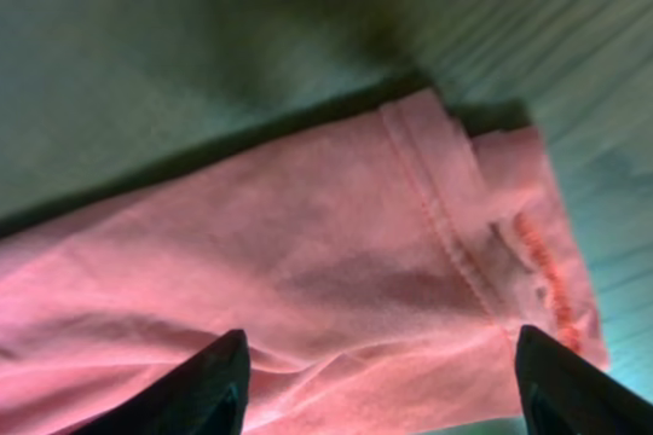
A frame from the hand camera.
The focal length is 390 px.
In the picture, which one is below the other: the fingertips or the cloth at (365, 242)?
The fingertips appear below the cloth at (365, 242) in the picture.
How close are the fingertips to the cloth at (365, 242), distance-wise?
I estimate 6.2 centimetres.
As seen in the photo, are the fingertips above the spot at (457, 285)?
No.
